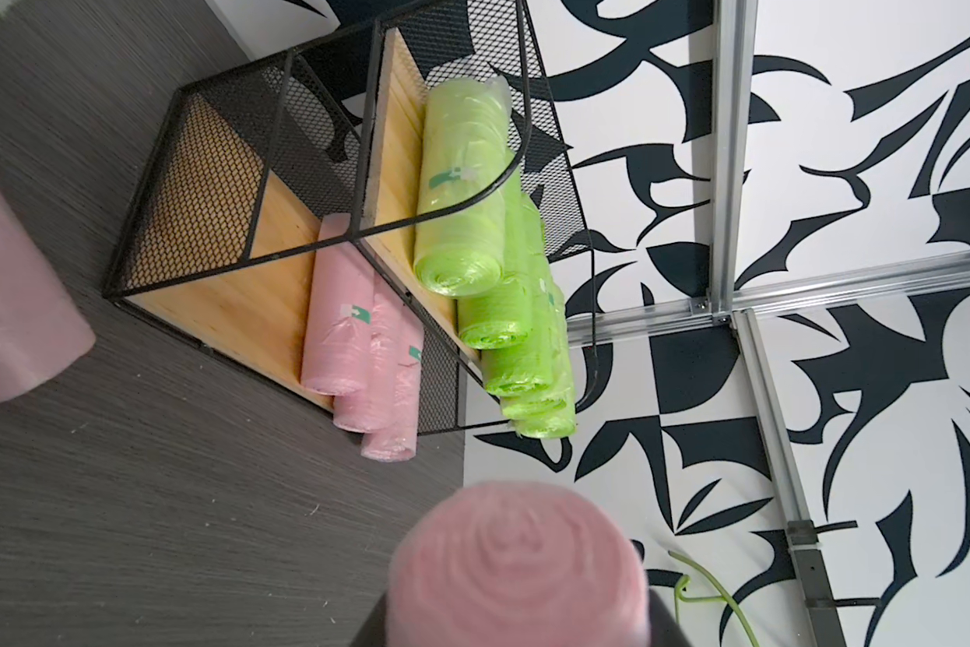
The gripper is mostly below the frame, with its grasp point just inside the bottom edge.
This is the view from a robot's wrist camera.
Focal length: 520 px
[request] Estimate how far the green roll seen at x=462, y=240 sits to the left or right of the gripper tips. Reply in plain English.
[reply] Roughly 2.6 centimeters to the left.
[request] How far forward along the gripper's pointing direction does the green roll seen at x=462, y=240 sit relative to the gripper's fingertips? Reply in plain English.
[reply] Roughly 21.4 centimeters.
